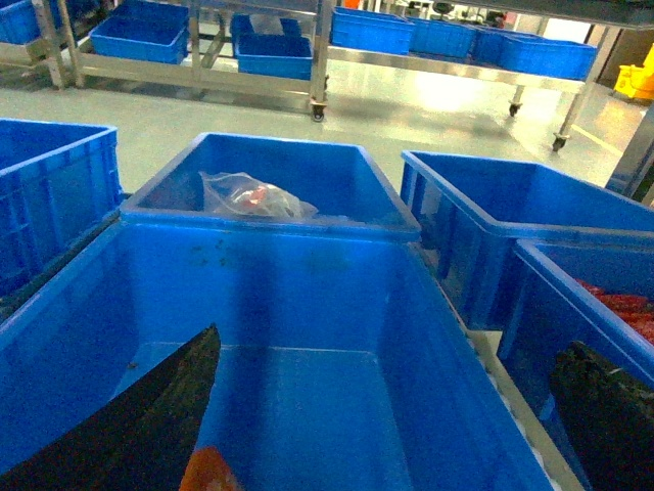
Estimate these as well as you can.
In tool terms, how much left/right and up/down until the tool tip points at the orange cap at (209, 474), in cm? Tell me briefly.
Roughly 11.4 cm left and 25.9 cm down.
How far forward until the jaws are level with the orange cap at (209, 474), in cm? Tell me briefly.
Close to 12.5 cm.
